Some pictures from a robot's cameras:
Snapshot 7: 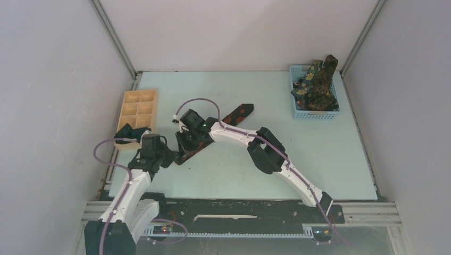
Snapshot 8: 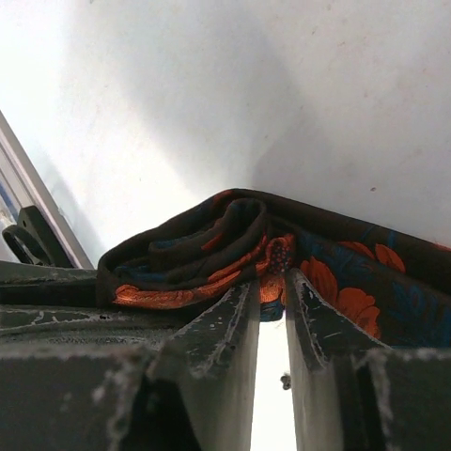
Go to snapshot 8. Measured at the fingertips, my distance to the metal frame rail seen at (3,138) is 28.2cm.
